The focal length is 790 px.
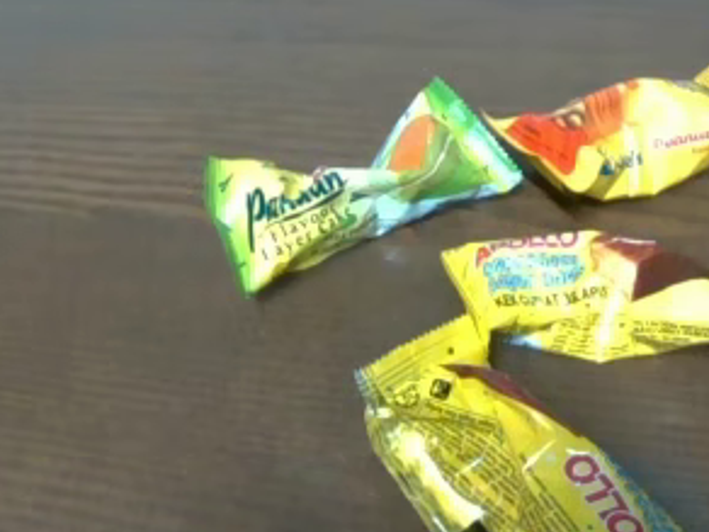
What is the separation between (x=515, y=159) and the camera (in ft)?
1.12

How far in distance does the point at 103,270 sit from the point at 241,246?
0.07 meters

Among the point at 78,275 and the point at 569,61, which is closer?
the point at 78,275

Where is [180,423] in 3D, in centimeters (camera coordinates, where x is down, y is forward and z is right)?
(5.3, 26.5, -5.9)

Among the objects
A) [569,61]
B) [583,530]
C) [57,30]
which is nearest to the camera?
[583,530]

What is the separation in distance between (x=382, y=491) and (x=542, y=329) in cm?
7.8

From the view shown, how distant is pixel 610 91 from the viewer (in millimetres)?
321

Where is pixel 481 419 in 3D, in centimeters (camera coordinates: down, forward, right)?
(4.3, 22.1, 3.6)

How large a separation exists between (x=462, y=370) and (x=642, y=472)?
0.07m

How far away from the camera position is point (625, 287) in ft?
0.87

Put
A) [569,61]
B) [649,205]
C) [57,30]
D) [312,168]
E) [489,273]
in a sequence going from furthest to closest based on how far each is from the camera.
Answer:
[57,30]
[569,61]
[312,168]
[649,205]
[489,273]

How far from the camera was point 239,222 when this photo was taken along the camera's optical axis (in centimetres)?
29.1

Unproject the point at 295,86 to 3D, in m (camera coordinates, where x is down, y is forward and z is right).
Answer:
(-0.091, 0.402, -0.030)

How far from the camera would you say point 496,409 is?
0.726 ft

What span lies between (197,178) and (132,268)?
5.8cm

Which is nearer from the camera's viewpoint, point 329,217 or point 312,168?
point 329,217

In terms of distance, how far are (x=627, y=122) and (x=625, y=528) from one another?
6.73 inches

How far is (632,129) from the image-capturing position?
313 mm

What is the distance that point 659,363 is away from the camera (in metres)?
0.27

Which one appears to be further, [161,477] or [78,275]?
[78,275]

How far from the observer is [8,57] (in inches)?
17.34

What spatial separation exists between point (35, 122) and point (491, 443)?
0.29 meters

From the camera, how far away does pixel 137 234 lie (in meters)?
0.33
